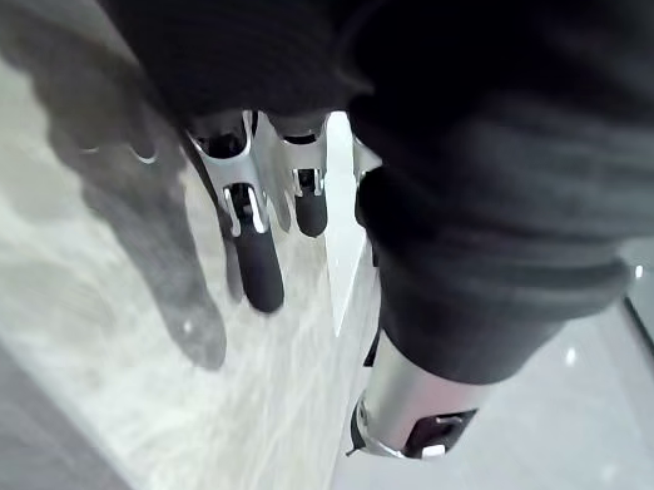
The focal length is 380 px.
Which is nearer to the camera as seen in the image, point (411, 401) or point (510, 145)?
point (510, 145)

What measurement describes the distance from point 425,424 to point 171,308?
72mm

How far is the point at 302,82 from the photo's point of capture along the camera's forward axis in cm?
7.8

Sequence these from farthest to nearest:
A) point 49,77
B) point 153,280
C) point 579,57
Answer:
point 153,280, point 49,77, point 579,57

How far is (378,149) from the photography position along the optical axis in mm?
69

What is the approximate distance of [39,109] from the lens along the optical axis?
0.225 feet

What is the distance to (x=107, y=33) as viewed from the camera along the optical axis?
81mm

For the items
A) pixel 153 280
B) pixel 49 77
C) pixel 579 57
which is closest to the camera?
pixel 579 57

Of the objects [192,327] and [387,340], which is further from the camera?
[192,327]

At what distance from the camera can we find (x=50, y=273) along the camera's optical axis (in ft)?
0.226

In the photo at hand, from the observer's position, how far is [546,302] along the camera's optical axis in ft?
0.215

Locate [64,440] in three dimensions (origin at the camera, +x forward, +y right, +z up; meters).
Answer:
(0.076, -0.052, -0.039)

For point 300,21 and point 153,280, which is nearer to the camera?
point 300,21

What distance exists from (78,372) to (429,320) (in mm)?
67

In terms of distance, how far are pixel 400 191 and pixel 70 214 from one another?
0.060m

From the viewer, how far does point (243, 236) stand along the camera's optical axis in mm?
130

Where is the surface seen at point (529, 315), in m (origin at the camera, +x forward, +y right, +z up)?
(0.067, 0.037, -0.013)

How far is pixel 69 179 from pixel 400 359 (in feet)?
0.239

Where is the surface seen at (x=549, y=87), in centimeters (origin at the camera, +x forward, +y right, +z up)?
(5.1, 2.9, 2.1)

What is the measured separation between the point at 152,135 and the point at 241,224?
3.9 centimetres

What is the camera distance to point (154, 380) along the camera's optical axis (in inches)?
3.77

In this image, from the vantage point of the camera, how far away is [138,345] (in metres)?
0.090

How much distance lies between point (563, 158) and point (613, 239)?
17 mm
